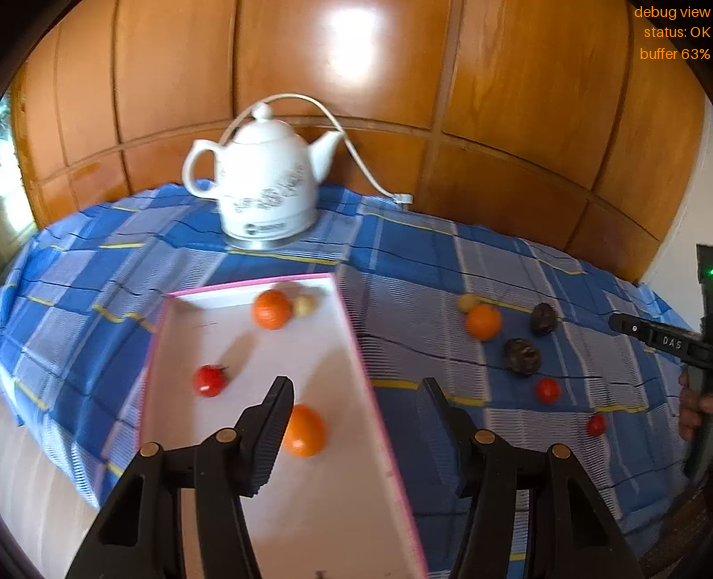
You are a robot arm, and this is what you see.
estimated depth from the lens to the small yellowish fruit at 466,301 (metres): 0.305
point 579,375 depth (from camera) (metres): 0.261
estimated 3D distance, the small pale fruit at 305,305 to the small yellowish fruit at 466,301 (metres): 0.185
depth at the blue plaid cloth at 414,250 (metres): 0.391
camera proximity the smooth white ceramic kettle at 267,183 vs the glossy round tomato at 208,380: glossy round tomato
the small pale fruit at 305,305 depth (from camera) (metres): 0.276
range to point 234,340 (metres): 0.251
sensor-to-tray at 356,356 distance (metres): 0.220
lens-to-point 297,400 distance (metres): 0.216
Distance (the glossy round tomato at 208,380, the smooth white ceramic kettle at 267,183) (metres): 0.240
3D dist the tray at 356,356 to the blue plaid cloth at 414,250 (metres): 0.230
